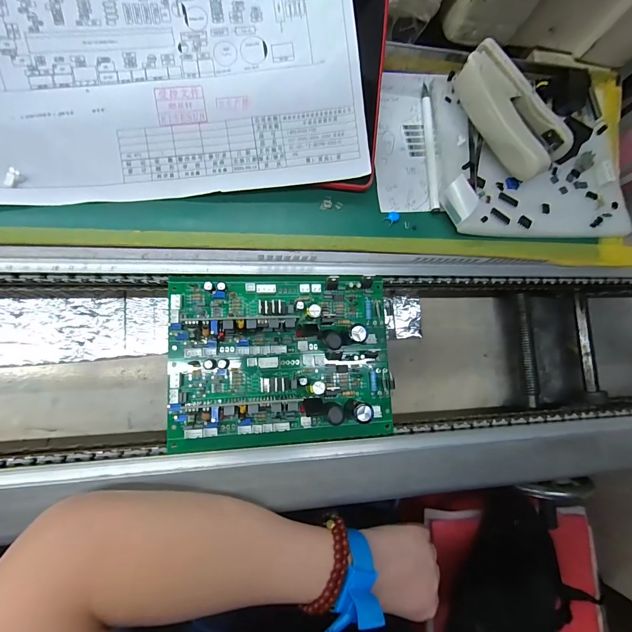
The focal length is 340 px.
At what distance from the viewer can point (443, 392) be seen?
41.3cm

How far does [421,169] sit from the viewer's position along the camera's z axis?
1.035 ft

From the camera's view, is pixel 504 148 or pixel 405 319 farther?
pixel 405 319

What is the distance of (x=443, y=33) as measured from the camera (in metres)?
0.390

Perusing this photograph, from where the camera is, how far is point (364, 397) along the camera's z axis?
287 millimetres

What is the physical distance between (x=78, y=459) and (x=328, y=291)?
22.6cm

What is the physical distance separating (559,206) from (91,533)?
440 mm

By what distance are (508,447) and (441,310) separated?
180 mm

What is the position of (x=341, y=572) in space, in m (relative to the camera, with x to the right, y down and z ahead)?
(0.018, 0.180, 0.239)

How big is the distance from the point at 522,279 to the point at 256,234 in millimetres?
256

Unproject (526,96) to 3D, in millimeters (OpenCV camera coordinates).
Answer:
(180, -188, 291)

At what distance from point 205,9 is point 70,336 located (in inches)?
12.31

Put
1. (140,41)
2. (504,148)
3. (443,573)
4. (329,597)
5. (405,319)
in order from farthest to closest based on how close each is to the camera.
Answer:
1. (443,573)
2. (405,319)
3. (504,148)
4. (140,41)
5. (329,597)

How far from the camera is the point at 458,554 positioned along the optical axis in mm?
551

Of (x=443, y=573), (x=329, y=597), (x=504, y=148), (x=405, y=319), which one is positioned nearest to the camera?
(x=329, y=597)

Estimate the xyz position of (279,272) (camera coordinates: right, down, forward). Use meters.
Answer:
(-0.031, -0.037, 0.291)

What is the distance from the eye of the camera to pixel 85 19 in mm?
255

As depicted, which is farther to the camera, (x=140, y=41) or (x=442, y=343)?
(x=442, y=343)

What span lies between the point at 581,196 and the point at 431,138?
0.516ft

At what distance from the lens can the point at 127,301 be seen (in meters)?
0.353

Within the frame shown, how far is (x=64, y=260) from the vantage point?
0.829 ft

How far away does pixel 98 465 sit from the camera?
0.247 meters

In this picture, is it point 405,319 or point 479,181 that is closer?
point 479,181
